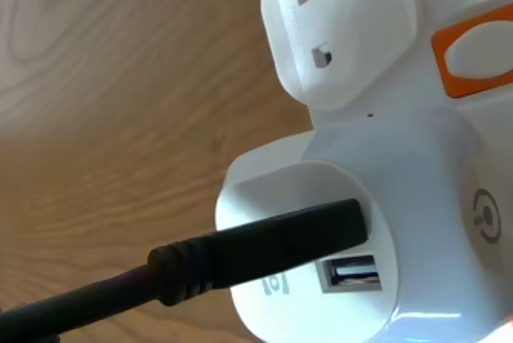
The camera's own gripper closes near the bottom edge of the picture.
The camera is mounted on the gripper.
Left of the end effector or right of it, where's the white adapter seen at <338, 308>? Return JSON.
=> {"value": "right"}
